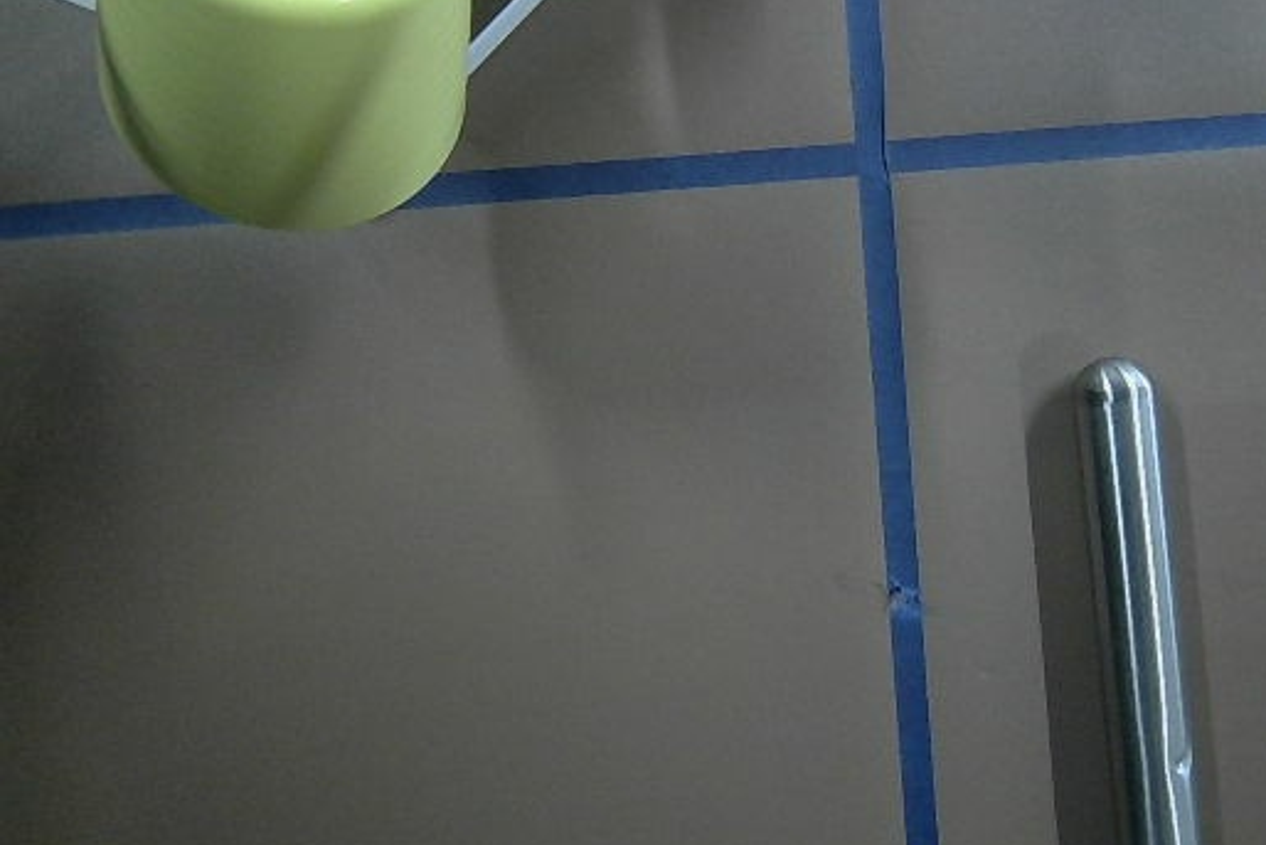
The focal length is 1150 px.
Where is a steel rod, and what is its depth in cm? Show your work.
Location: (1139, 646)
Edges: (1108, 653), (1181, 646)
Apparent span = √((1181 − 1108)² + (653 − 646)²) = 73 px
True span ≈ 2.1 cm
Depth = focal length × true span / apparent span = 1150 × 2.1 / 73 = 33.1 cm
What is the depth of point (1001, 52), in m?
0.338
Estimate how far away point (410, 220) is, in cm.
33.5
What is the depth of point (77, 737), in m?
0.340
